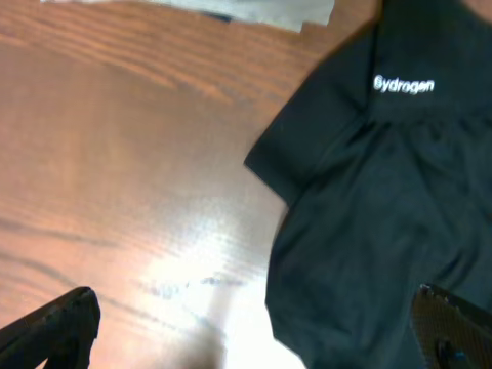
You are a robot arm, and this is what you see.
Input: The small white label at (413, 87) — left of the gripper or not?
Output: no
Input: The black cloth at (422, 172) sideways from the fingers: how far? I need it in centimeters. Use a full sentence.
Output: In the left-right direction, the black cloth at (422, 172) is displaced from the claw by 16.5cm to the right.
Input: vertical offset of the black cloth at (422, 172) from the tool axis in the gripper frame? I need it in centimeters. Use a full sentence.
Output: The up/down offset of the black cloth at (422, 172) from the tool axis, in the gripper's frame, is 6.1cm down.
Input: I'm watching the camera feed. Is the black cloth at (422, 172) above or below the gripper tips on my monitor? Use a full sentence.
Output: The black cloth at (422, 172) appears above the gripper tips in the image.
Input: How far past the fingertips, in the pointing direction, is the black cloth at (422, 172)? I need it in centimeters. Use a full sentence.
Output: Measured along the approach axis, the fingertips are short of the black cloth at (422, 172) by 22.9cm.
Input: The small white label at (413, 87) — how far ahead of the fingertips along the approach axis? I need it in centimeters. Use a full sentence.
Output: To be level with the small white label at (413, 87), the gripper must still advance 22.4cm.
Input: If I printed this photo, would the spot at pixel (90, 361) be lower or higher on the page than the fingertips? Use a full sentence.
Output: The spot at pixel (90, 361) is lower in the photo.
